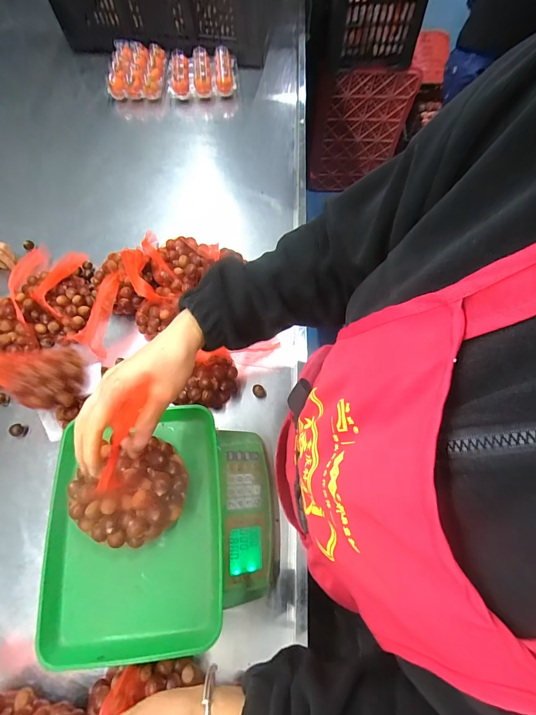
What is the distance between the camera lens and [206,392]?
1.834 feet

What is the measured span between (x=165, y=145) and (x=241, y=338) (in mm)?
718

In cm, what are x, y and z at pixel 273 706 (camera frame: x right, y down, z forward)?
(0.4, 29.4, 27.6)

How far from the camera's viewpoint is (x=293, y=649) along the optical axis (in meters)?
0.321

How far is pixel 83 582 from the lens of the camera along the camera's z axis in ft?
1.369

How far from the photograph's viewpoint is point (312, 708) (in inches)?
10.72

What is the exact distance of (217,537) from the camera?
1.450ft

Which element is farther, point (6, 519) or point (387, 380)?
point (6, 519)

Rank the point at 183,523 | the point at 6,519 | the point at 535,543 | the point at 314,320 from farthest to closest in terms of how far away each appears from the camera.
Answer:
the point at 6,519, the point at 183,523, the point at 314,320, the point at 535,543

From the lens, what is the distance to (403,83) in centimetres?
140.1

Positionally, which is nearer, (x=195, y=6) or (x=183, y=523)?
(x=183, y=523)

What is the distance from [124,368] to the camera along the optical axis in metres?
0.313

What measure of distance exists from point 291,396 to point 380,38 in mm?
1659

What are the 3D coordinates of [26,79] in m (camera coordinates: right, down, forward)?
(-0.820, -0.945, 1.114)

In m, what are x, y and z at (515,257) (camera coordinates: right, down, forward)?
(0.120, -0.049, 0.159)

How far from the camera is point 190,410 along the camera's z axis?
0.486 meters

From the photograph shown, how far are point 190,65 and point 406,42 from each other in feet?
3.192

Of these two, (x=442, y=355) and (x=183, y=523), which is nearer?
(x=442, y=355)

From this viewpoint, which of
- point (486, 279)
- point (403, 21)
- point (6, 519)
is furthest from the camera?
point (403, 21)

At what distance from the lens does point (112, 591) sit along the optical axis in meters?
0.416

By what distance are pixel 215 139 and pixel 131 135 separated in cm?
21.0

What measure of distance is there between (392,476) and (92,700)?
0.542 meters

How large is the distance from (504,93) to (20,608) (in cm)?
79.0
